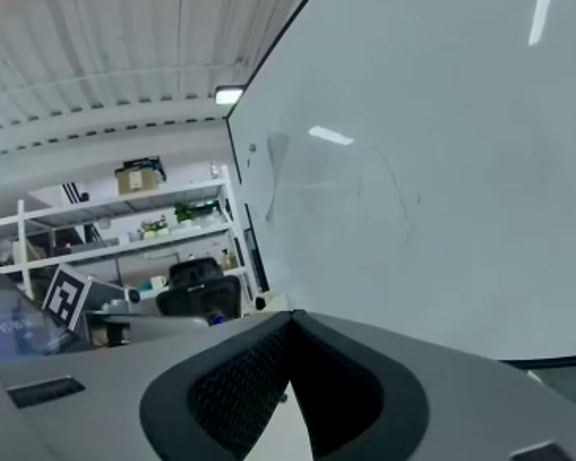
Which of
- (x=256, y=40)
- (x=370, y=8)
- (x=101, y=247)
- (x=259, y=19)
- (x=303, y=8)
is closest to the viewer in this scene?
(x=370, y=8)

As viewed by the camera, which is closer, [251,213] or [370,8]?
[370,8]

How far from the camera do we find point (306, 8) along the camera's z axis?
0.484 meters

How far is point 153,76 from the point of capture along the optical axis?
6.527 ft

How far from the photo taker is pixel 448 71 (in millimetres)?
296

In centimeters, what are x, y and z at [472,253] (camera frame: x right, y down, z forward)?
(31.4, 4.9, 35.1)

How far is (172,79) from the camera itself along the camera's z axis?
212.8cm

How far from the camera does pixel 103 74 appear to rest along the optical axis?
169.5 cm

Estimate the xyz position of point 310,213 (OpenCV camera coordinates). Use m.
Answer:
(0.062, -0.046, 0.671)

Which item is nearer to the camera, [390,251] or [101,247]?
[390,251]

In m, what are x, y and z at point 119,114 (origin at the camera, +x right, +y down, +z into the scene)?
(-2.034, -1.305, 2.273)

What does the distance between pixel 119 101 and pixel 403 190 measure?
10.192 ft

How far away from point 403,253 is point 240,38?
244.7cm

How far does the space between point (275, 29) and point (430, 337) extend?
8.546ft

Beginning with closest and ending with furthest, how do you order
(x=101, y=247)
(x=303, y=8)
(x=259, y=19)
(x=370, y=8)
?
1. (x=370, y=8)
2. (x=303, y=8)
3. (x=259, y=19)
4. (x=101, y=247)

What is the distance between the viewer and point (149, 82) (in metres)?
2.050

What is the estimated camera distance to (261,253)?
3.190 feet

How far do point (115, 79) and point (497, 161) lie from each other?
297.4 cm

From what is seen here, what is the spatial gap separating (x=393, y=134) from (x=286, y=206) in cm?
41.7

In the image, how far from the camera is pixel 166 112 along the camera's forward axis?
2505 mm

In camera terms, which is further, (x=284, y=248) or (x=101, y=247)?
(x=101, y=247)

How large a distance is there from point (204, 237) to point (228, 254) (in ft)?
1.152

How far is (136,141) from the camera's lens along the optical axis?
274.2cm
